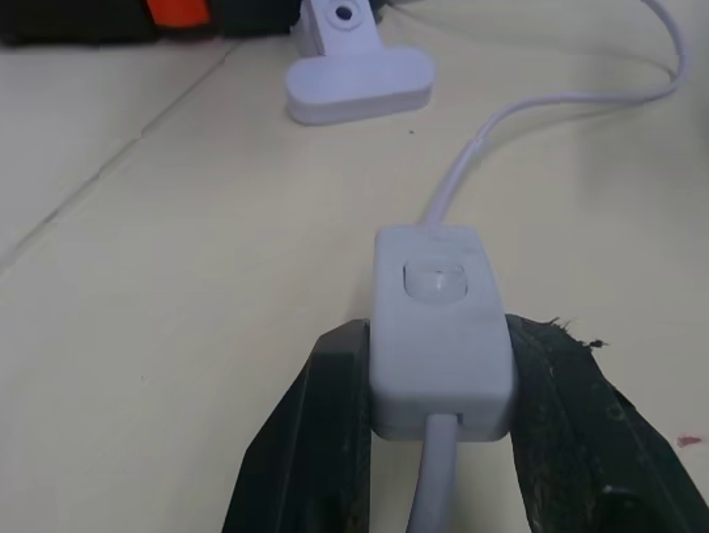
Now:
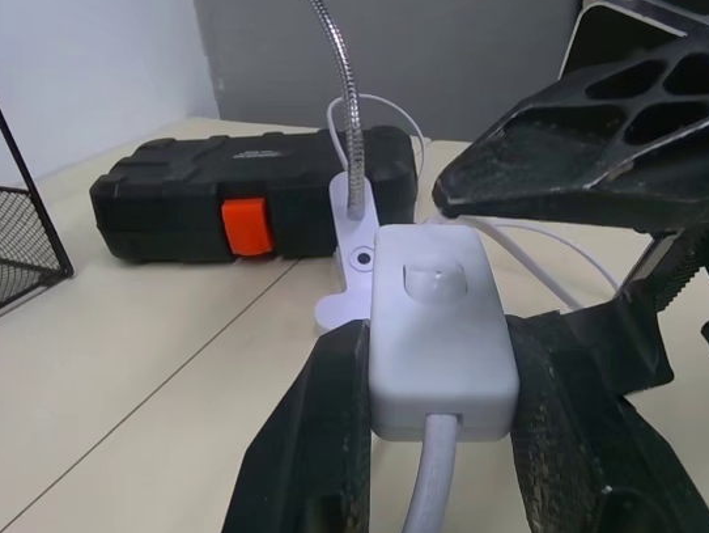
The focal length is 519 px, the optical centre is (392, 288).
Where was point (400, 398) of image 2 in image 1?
moved
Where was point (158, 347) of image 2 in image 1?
[72, 142]
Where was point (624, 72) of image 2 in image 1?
moved
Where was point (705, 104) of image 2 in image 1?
moved
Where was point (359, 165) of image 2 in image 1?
out of view
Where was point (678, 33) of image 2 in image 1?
out of view
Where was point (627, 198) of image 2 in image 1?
moved
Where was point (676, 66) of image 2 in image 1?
moved
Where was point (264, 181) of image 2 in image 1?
out of view
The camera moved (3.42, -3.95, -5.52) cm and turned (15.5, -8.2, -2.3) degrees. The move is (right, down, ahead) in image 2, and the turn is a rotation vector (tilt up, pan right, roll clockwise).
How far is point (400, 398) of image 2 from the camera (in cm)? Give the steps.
Same point in image 1: it moved, so can't triangulate
Depth ≈ 8.0 cm
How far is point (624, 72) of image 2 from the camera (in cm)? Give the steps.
Same point in image 1: it moved, so can't triangulate
Depth ≈ 7.3 cm
